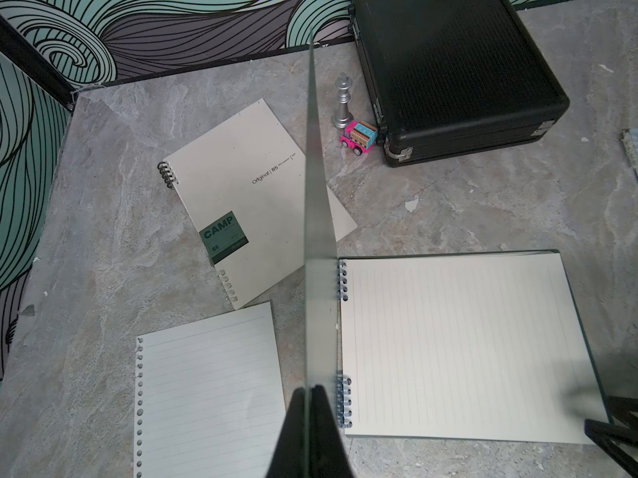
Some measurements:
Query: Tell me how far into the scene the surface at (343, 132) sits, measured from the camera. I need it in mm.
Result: Estimated at 414mm.
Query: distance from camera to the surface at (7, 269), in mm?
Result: About 395mm from the camera.
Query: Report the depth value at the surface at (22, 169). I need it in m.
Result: Roughly 0.438m from the viewpoint.
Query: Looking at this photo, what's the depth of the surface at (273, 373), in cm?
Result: Close to 30.5cm.
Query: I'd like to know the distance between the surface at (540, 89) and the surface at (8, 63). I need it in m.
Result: Straight line: 0.802m.
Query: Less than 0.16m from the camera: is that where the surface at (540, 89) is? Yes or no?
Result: No
